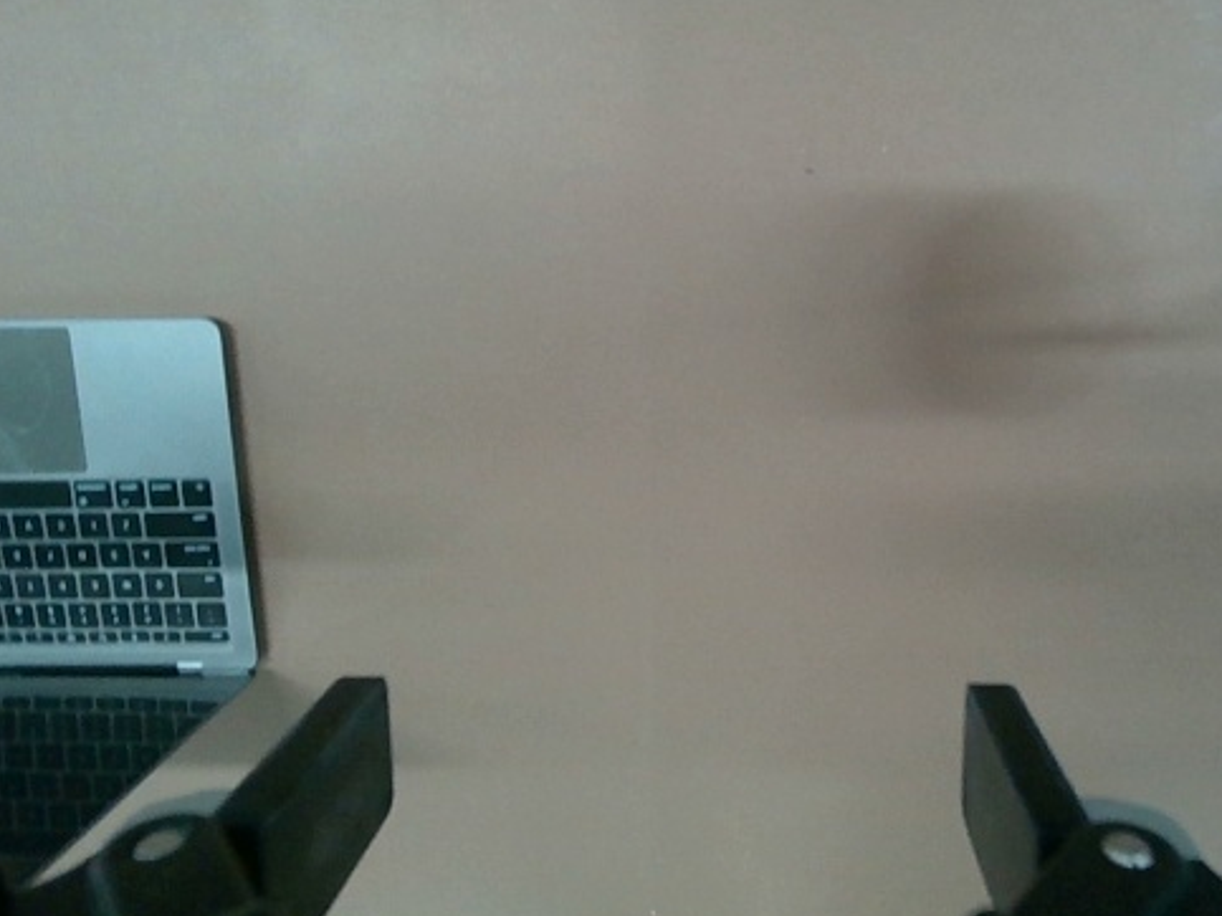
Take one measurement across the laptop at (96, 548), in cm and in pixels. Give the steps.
Real size ~ 25.9 cm
Opposite edges: (96, 322), (96, 821)
Size in pixels = 821 - 322 = 499 px
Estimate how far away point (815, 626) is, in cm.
57.7
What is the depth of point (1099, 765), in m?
0.592
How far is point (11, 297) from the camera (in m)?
0.546
